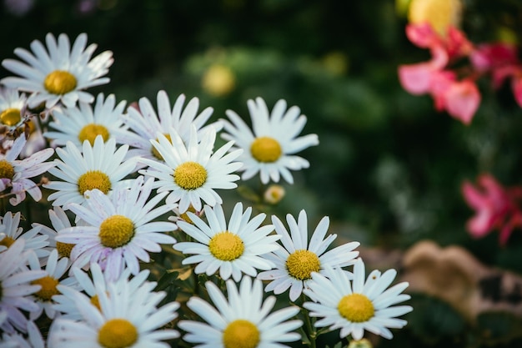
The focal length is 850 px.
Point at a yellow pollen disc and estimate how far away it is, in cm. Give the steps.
Pixel: (356, 308)
Opposite edges: (337, 305), (373, 311)
Size in pixels = sqrt((373 - 337)^2 + (311 - 305)^2) = 36 px
Actual size: about 1.4 cm
Depth = focal length * actual size / size in pixels = 850 * 1.4 / 36 = 33.1 cm
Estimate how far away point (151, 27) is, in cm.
80.8
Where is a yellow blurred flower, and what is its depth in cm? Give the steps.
Pixel: (218, 80)
Opposite edges: (202, 85), (234, 76)
Size in pixels = sqrt((234 - 202)^2 + (85 - 76)^2) = 33 px
Actual size: about 2.9 cm
Depth = focal length * actual size / size in pixels = 850 * 2.9 / 33 = 74.7 cm
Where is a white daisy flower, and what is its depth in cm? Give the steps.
Pixel: (118, 229)
Opposite edges: (71, 251), (173, 204)
Size in pixels = sqrt((173 - 71)^2 + (251 - 204)^2) = 112 px
Actual size: about 4.4 cm
Depth = focal length * actual size / size in pixels = 850 * 4.4 / 112 = 33.4 cm
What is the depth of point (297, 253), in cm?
34.2
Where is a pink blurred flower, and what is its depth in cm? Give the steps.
Pixel: (440, 73)
Opposite edges: (418, 24), (467, 123)
Size in pixels = sqrt((467 - 418)^2 + (123 - 24)^2) = 110 px
Actual size: about 6.8 cm
Depth = focal length * actual size / size in pixels = 850 * 6.8 / 110 = 52.5 cm
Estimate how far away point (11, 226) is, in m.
0.345
